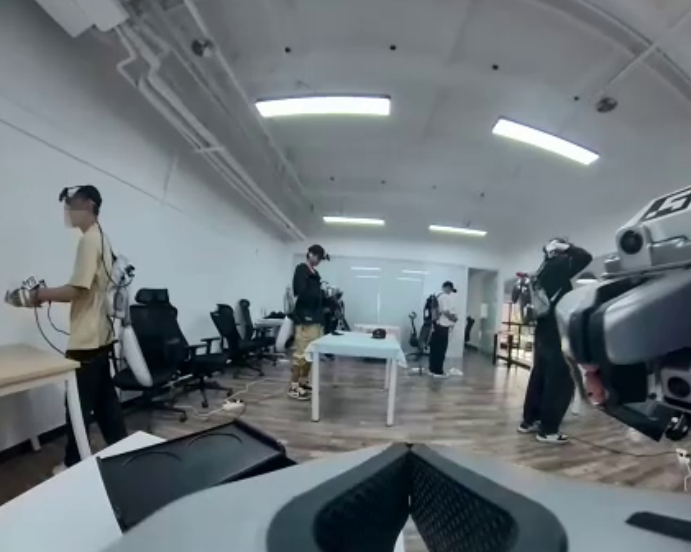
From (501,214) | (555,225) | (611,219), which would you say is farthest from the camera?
(501,214)

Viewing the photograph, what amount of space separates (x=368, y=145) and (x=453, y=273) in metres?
3.376

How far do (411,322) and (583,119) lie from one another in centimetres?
486.1

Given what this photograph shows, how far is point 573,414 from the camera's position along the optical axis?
169.8cm

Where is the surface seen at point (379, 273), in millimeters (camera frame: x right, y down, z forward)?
(780, -68, 5725)

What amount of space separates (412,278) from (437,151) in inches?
111.61

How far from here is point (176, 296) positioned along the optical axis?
2.845 m

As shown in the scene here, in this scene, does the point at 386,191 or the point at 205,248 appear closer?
the point at 205,248

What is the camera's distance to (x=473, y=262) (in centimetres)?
542.7

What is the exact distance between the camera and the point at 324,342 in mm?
2242

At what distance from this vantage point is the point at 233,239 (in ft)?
13.548

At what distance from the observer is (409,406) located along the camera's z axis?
2432 mm

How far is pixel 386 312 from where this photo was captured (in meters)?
5.605

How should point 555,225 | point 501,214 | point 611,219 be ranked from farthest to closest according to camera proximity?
point 501,214 > point 555,225 > point 611,219

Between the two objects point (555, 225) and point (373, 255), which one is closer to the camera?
point (555, 225)

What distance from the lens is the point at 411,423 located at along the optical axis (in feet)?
6.646

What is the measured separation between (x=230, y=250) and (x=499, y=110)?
425.2cm

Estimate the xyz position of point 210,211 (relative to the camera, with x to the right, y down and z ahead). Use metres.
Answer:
(-1.911, -0.945, 3.505)

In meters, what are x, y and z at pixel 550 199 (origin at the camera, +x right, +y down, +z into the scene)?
(3.882, -1.714, 3.839)

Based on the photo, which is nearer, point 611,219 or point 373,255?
point 611,219

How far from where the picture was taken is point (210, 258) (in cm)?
355.4

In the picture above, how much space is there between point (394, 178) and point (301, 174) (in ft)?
6.037

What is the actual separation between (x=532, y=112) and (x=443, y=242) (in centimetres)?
354.9
